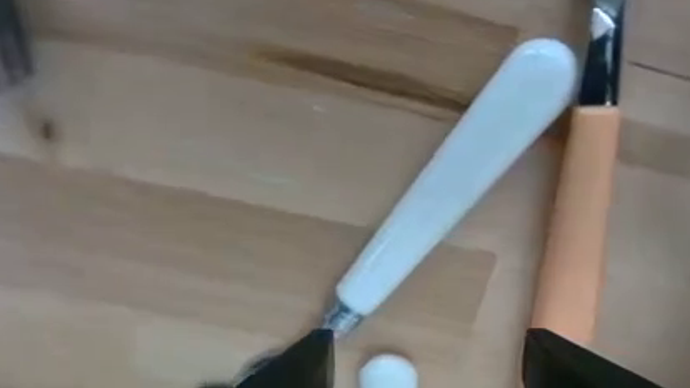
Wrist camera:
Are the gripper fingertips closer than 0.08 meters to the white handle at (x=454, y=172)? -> yes
